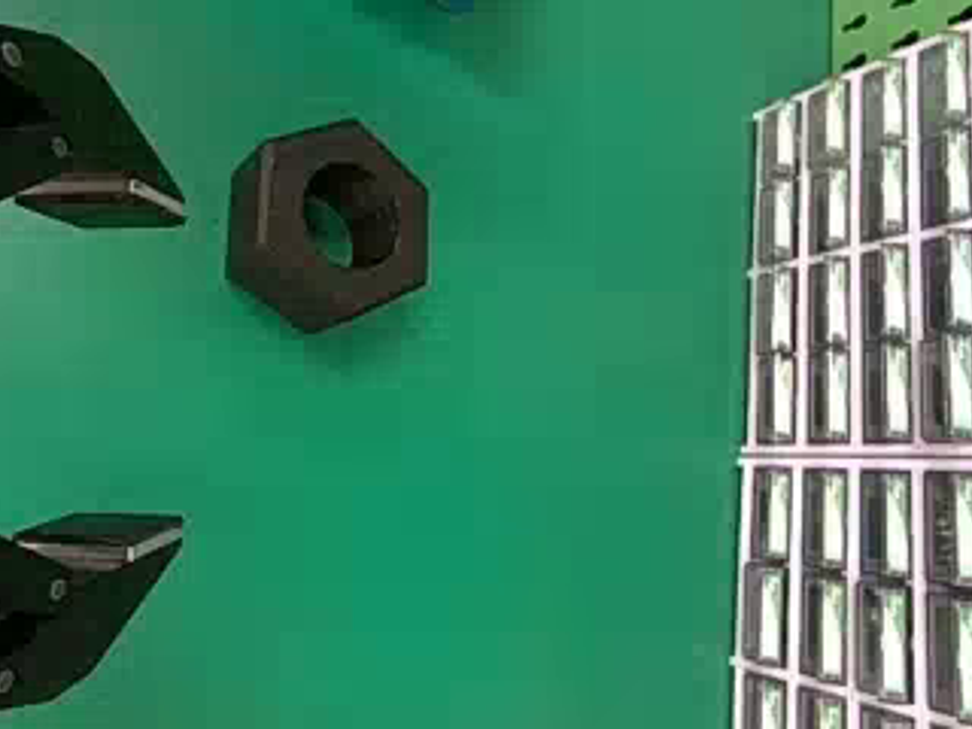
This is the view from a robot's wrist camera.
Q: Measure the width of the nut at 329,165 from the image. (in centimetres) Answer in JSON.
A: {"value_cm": 9.0}
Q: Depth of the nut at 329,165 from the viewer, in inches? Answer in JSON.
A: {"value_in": 11.7}
